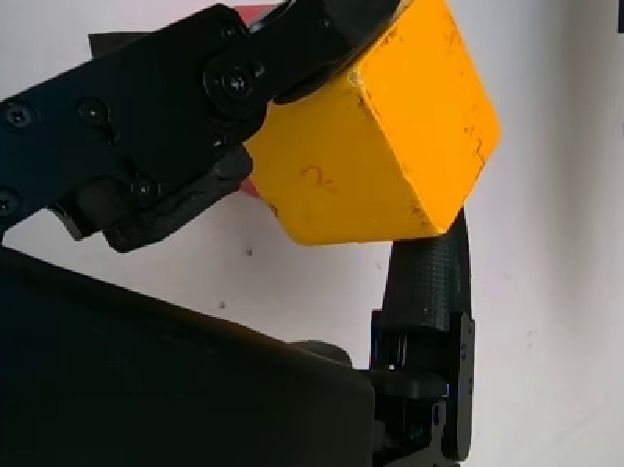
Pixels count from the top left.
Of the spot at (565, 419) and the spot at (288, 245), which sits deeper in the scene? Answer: The spot at (565, 419)
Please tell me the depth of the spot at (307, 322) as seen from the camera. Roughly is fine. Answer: ~29 centimeters
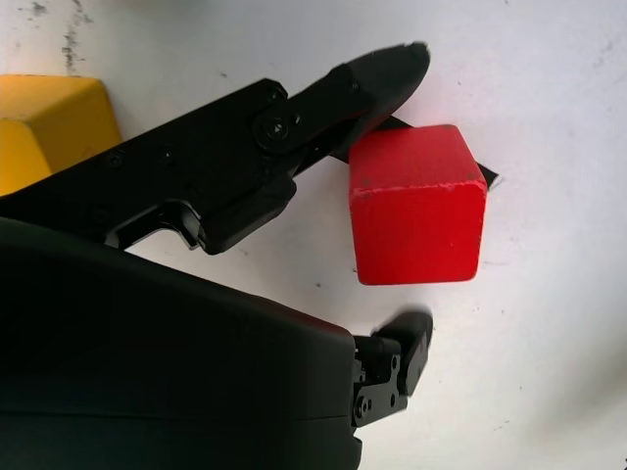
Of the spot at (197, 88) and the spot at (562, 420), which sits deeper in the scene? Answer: The spot at (562, 420)
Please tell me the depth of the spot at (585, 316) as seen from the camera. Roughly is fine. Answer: ~24 centimeters
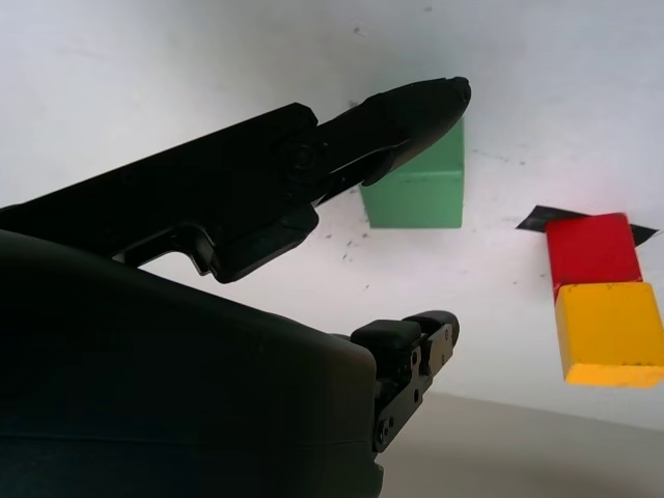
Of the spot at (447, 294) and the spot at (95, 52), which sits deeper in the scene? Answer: The spot at (447, 294)
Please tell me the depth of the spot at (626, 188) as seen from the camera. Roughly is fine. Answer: ~24 centimeters
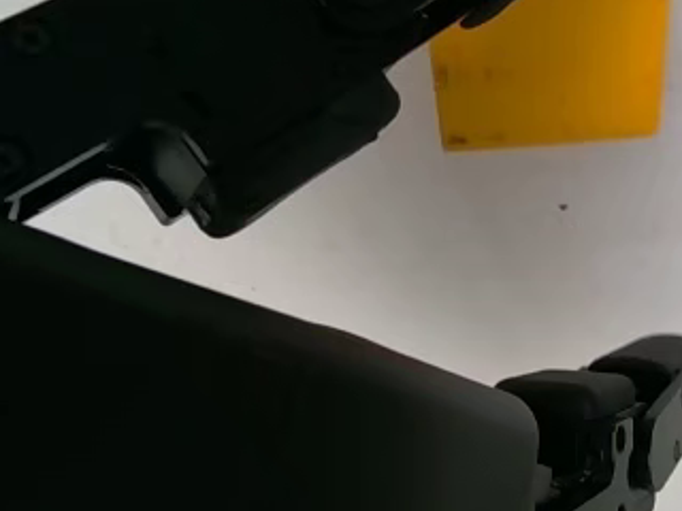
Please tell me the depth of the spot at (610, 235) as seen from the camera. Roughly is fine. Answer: ~27 centimeters
